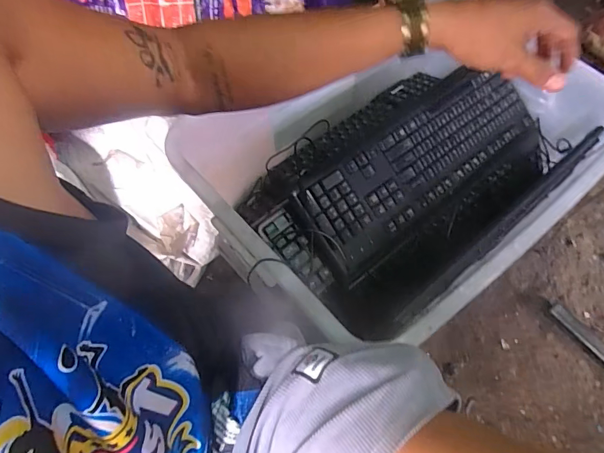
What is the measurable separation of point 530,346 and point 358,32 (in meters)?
0.685

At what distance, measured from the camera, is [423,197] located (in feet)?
1.989

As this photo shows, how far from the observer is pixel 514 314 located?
0.794 m

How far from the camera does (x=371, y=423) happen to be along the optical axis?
307 mm

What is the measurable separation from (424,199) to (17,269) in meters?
0.530

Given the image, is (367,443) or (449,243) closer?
(367,443)

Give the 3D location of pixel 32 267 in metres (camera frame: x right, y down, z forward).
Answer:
(-0.120, 0.018, 0.182)

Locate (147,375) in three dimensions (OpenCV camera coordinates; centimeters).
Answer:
(-10.6, 10.2, 28.1)

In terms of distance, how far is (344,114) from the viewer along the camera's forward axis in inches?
31.71

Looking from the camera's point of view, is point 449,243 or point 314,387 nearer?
point 314,387

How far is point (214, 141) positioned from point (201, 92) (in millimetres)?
238

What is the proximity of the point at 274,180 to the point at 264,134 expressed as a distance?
8.0cm

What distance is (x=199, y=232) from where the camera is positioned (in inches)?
30.28

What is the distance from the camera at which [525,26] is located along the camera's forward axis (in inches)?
13.67

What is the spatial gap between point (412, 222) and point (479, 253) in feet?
0.382

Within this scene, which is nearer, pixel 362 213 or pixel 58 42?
pixel 58 42

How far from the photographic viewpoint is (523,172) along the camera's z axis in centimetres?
64.7

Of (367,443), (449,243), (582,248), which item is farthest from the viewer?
(582,248)

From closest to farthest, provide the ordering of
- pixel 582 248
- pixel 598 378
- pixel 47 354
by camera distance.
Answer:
pixel 47 354, pixel 598 378, pixel 582 248

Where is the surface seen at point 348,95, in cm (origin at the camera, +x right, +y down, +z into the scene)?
(8.7, -24.7, 77.2)

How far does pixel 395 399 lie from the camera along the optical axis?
315 millimetres

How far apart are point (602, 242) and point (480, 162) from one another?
436 millimetres

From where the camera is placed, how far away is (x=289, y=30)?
0.354 meters
